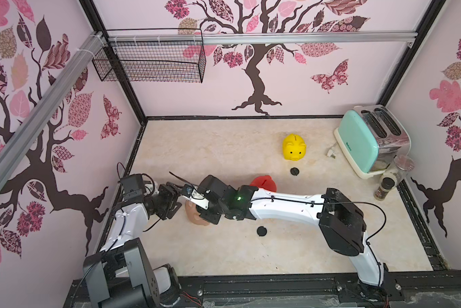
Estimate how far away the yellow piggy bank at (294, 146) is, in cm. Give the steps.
Opposite edges: (294, 133), (294, 160)
True size ≈ 11.6 cm
Size in pixels = 160 - 133 = 27 px
Focal length ≈ 240 px
Depth = focal length × true size / size in pixels = 240 × 11.6 / 27 = 103.1 cm
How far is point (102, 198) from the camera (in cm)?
93.9
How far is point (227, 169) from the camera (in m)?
1.04
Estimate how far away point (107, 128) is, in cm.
98.0
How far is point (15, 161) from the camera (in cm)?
55.4
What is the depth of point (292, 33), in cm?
95.8
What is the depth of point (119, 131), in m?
1.06
